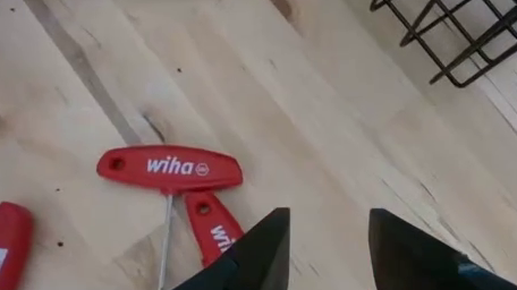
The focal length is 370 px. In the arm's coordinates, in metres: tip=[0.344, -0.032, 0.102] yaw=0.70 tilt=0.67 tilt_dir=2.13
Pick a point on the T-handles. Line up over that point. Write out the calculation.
T-handles: at (169, 169)
Spot straight below the gripper: (294, 244)
Gap right in the picture: about -0.070 m
Gap up in the picture: about 0.038 m
Picture right, in the arm's axes = (cos(yaw), sin(yaw)) = (cos(0.70), sin(0.70)) = (0.765, 0.644)
Picture up, in the arm's axes = (-sin(yaw), cos(yaw)) = (-0.644, 0.765)
Move = gap right * picture right + gap up * picture up = -0.070 * (0.765, 0.644) + 0.038 * (-0.644, 0.765) = (-0.078, -0.016) m
Target = tip + move = (0.344, -0.032) + (-0.078, -0.016) = (0.266, -0.048) m
Distance to move = sqrt((-0.078)^2 + (-0.016)^2) = 0.080 m
Lined up before the move (within 0.02 m)? 0.080 >= 0.02, so no
